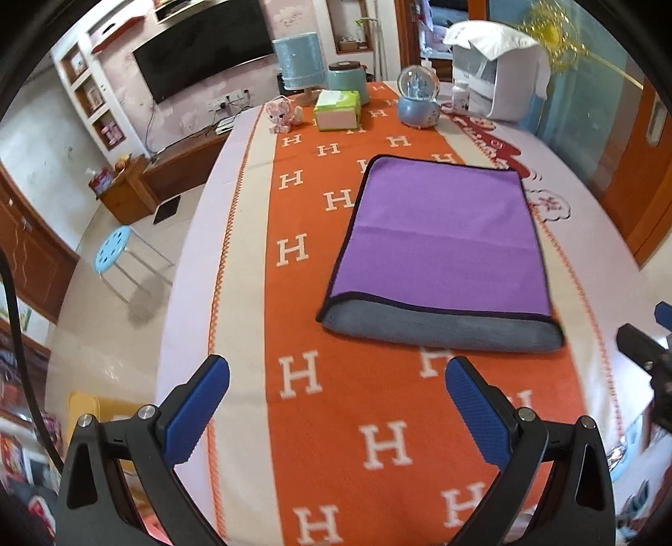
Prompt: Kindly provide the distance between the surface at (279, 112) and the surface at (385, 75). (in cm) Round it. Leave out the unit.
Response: 148

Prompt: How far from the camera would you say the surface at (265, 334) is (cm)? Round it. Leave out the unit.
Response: 30

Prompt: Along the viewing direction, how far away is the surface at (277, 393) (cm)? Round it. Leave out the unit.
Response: 26

